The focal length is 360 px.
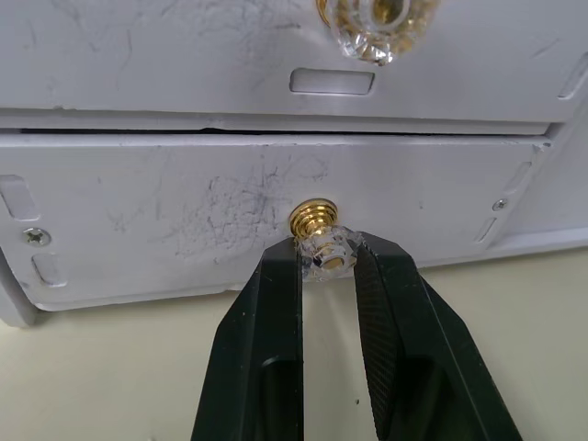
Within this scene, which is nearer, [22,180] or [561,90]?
[22,180]

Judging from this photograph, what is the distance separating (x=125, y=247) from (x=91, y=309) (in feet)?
0.094

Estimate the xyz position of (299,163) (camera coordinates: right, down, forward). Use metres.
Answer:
(0.002, -0.013, 0.087)

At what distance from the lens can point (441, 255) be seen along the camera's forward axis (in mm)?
127

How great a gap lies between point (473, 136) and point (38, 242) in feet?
0.374

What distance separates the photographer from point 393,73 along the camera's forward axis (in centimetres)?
7.7

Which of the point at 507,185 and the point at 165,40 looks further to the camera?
the point at 507,185

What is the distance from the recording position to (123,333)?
0.099 metres

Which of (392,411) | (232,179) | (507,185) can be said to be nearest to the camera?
(392,411)

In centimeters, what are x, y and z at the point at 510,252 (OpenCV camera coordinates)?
(8.5, 1.3, 14.0)

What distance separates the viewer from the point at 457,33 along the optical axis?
7.6 centimetres

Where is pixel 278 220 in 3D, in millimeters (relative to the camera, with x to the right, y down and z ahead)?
(-4, 1, 97)

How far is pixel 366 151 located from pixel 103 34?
0.060 meters

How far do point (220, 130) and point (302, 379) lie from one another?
53 millimetres

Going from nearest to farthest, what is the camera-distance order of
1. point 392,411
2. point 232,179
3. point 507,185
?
1. point 392,411
2. point 232,179
3. point 507,185

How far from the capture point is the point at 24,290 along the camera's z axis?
9.3 cm

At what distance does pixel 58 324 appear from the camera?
10.1 centimetres

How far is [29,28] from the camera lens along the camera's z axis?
59 millimetres

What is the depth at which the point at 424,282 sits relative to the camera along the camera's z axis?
72 millimetres

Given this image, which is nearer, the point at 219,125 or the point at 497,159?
the point at 219,125

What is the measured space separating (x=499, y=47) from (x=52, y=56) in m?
0.091

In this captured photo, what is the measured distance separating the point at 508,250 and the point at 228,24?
0.130m

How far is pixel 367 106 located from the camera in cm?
8.1
